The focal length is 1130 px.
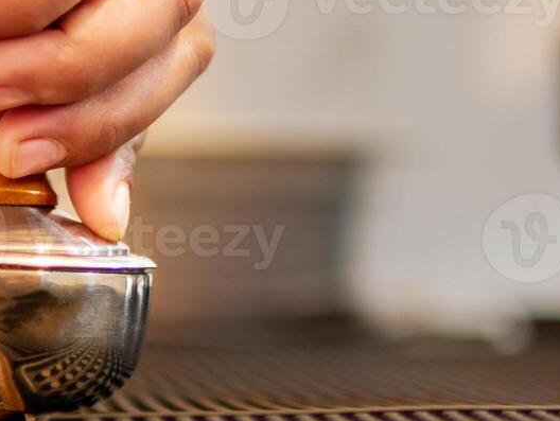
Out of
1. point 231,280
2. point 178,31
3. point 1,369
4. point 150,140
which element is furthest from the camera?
point 150,140

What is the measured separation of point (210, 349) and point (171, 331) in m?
0.18

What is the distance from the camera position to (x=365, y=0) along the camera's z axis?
1.93m

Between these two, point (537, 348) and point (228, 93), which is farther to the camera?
point (228, 93)

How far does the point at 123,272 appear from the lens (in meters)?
0.31

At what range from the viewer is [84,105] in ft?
1.21

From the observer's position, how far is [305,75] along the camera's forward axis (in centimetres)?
189

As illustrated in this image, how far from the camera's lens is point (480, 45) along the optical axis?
1.96 metres

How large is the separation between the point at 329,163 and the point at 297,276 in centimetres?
16

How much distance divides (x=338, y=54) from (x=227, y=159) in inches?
22.4

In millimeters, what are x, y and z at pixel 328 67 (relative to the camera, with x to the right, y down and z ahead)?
(79, -236, 1896)

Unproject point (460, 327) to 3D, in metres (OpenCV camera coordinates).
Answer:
(0.19, 0.13, 1.22)

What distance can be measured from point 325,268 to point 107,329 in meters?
1.21

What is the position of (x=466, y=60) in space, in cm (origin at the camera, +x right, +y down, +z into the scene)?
(31, -25, 195)

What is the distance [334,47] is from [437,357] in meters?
1.24

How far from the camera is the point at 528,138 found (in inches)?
77.1

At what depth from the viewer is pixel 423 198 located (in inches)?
74.6

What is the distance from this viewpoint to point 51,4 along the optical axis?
1.10ft

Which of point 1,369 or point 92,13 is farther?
point 92,13

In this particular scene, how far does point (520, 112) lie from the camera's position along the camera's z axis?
1.96m

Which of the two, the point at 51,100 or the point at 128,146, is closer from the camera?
the point at 51,100

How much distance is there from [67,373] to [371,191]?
1.59 m

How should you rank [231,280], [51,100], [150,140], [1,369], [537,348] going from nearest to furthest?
[1,369], [51,100], [537,348], [231,280], [150,140]
